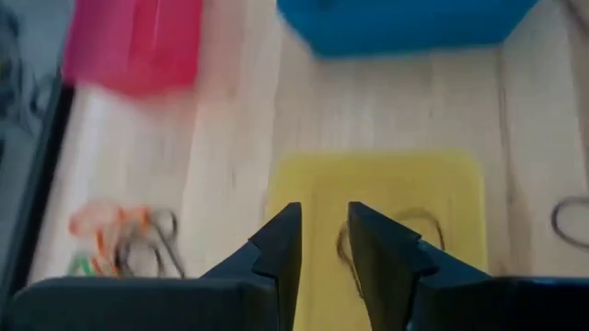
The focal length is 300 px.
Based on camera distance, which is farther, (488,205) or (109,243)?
(109,243)

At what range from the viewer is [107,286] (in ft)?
0.113

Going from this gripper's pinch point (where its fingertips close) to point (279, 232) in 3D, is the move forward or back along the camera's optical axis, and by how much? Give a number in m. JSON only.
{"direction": "back", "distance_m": 0.030}

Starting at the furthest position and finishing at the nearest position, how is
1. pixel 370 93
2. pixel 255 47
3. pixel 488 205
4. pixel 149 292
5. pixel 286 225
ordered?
pixel 255 47 → pixel 370 93 → pixel 488 205 → pixel 286 225 → pixel 149 292

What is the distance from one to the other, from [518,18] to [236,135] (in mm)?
244

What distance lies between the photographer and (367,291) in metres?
0.085

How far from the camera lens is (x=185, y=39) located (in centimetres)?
33.3

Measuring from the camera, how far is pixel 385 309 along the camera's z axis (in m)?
0.073

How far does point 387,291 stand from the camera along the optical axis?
0.071 metres

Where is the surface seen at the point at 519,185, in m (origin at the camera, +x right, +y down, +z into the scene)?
(0.160, 0.012, 0.212)

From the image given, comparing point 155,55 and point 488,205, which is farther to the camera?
point 155,55

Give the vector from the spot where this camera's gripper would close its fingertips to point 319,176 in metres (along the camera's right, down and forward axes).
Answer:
(0.010, -0.012, 0.152)

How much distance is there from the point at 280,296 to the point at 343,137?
21.2cm

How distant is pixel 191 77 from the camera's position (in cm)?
33.4

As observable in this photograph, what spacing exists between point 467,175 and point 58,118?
1.574ft

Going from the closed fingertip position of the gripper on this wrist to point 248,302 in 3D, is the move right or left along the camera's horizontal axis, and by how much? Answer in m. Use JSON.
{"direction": "left", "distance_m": 0.016}

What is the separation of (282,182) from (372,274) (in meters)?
0.195

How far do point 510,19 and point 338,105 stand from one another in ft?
0.447

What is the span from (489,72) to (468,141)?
60 mm

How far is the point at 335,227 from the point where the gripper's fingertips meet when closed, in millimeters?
143

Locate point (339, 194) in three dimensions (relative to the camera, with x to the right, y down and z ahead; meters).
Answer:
(0.036, 0.022, 0.253)

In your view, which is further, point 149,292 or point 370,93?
point 370,93

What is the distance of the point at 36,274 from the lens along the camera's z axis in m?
0.343

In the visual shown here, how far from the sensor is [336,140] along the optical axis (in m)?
0.265

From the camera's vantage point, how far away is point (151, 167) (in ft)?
1.069

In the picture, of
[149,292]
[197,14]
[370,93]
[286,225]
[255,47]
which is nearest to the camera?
[149,292]

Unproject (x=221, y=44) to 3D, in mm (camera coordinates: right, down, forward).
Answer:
(-85, -140, 334)
